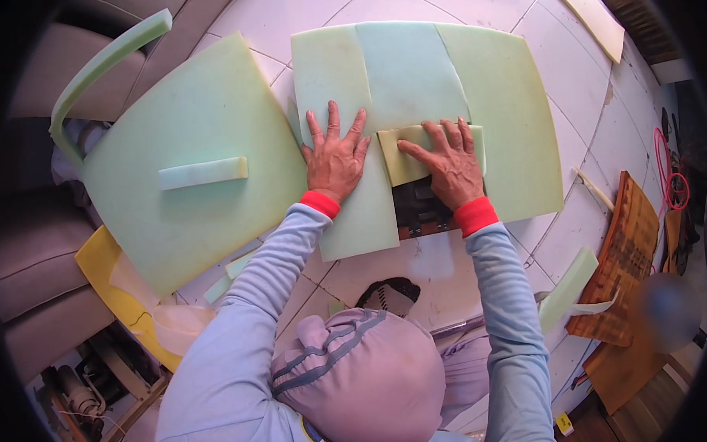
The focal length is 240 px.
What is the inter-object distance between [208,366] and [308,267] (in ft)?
1.409

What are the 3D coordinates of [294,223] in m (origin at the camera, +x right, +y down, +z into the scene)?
(-0.092, 0.003, 0.367)

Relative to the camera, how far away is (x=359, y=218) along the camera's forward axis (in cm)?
42.9

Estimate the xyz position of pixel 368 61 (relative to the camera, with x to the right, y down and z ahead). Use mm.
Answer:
(28, -311, 393)

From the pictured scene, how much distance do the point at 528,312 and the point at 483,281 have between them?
0.291 feet

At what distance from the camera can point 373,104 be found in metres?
0.406

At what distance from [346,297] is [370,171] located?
316mm

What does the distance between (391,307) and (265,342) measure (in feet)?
1.087

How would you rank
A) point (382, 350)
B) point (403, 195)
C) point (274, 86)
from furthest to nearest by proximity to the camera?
point (274, 86) > point (403, 195) > point (382, 350)

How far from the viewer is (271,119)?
50.5 centimetres

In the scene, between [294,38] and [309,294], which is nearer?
[294,38]

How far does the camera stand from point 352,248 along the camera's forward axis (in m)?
0.437

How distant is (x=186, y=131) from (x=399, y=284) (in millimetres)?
668

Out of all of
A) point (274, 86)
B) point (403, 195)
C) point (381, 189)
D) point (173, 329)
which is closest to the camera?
point (381, 189)

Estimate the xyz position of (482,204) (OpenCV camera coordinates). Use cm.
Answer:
(20.2, -2.8, 33.8)

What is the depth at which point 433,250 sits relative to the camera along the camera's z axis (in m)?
0.534

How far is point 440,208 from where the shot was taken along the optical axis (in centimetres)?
45.3

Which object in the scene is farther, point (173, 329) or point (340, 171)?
point (173, 329)

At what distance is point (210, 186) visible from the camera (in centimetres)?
49.9

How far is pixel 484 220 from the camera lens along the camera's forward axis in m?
0.329

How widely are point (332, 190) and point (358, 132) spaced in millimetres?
114

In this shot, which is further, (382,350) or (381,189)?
(381,189)

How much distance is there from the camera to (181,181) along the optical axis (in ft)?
1.552
